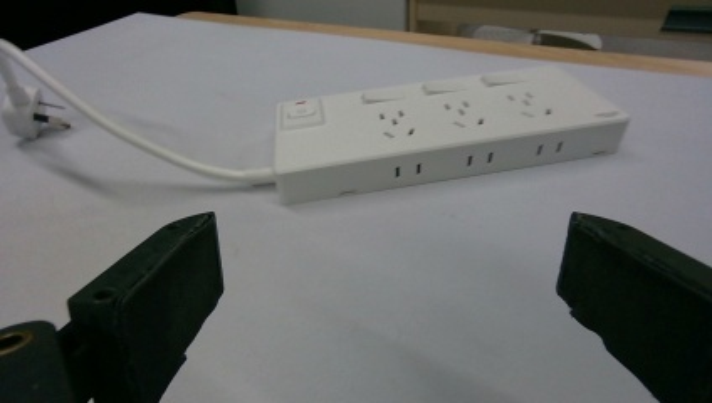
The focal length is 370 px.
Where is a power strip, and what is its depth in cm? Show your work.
Location: (445, 128)
Opposite edges: (274, 155), (609, 103)
Span in the image = sqrt((609 - 274)^2 + (155 - 103)^2) = 339 px
Actual span ≈ 21.0 cm
Distance from the camera = focal length * actual span / span in the image = 370 * 21.0 / 339 = 22.9 cm
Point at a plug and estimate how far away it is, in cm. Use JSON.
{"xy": [22, 118], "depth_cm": 28.4}
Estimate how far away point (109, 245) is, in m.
0.202
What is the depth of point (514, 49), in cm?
42.1
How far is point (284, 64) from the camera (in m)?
0.385
